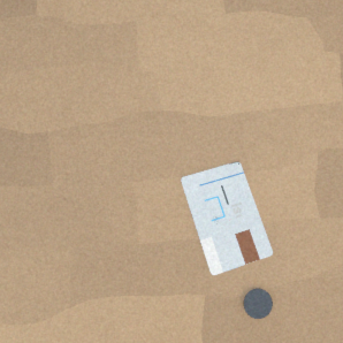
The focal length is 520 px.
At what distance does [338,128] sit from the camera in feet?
1.52

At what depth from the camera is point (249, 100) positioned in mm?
470

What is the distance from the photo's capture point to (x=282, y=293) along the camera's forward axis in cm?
41.4

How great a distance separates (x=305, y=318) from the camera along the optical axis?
0.41 metres

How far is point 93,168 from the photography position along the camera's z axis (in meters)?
0.45

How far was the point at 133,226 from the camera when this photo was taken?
432 mm
